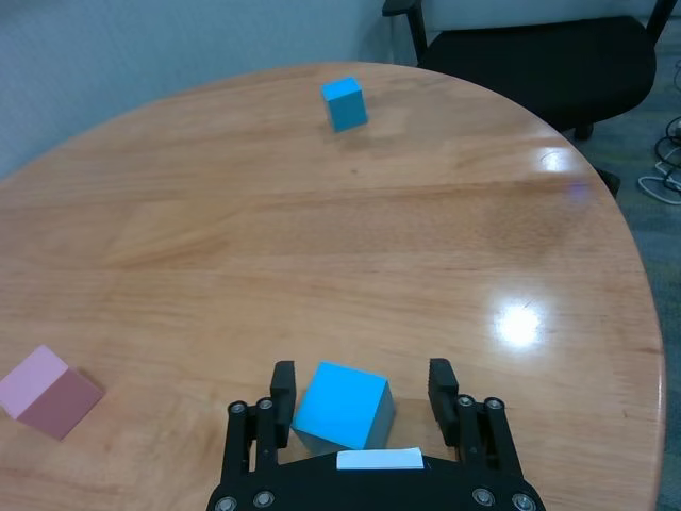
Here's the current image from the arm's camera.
Before I do anything, I need to know how wide the blue block at (346, 109) is. Give it in inches.
Approximately 1.2 inches

Based on this photo, what's the distance between the pink cube at (46, 396) and the blue block at (346, 109), in inches?
Approximately 11.1 inches

